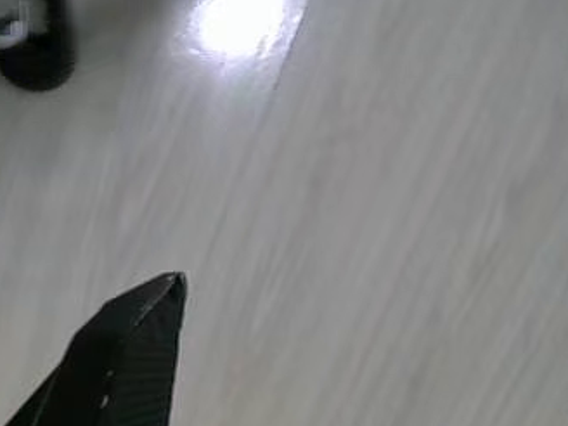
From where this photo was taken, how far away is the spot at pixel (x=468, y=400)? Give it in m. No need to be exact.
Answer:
0.65 m
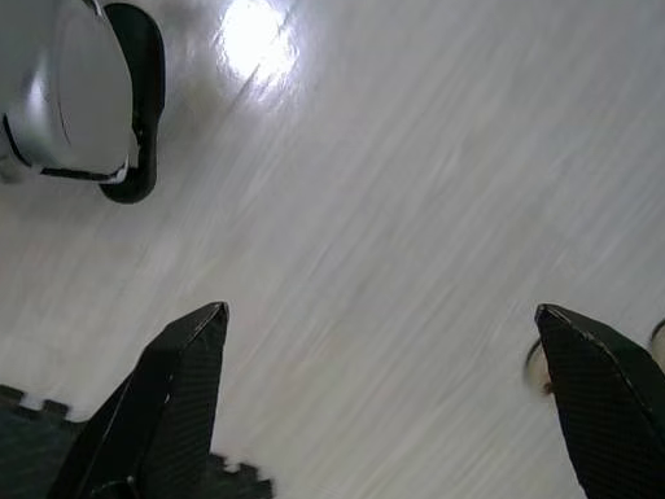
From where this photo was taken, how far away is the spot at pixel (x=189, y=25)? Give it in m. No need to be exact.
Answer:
0.51 m
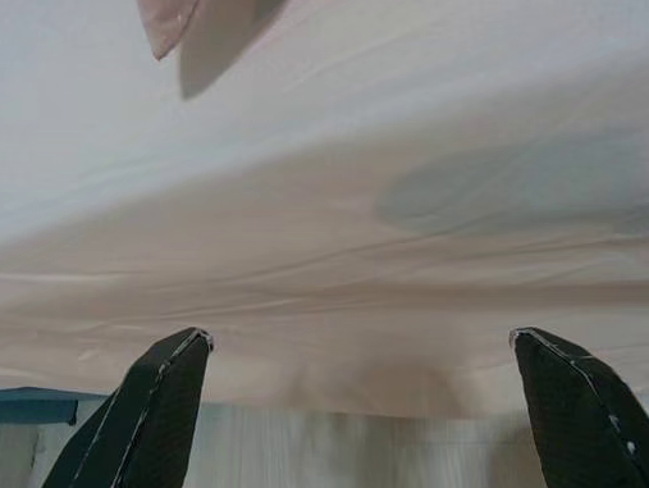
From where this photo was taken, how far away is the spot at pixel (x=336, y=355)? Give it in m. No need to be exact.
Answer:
0.28 m
